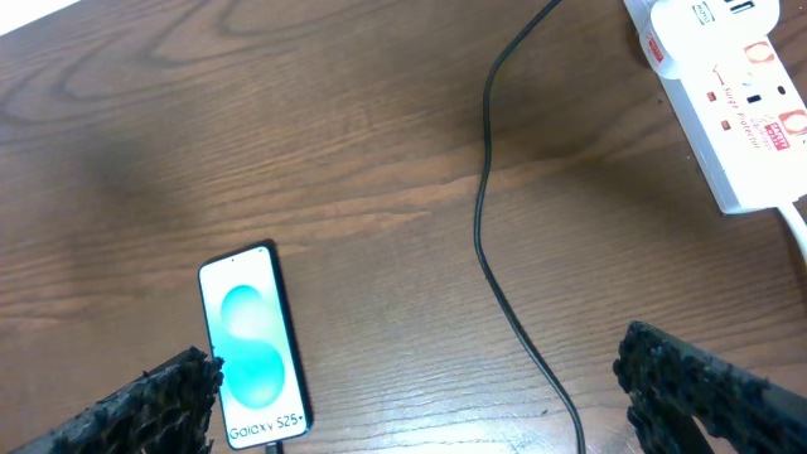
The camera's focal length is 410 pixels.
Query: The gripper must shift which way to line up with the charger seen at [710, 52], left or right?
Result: Right
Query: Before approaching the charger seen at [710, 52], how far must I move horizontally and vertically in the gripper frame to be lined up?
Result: Right 19.7 cm, then up 6.4 cm
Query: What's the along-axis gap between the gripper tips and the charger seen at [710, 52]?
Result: 21.1 cm
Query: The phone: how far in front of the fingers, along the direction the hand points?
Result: 20.0 cm
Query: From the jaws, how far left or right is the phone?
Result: Left 12.6 cm
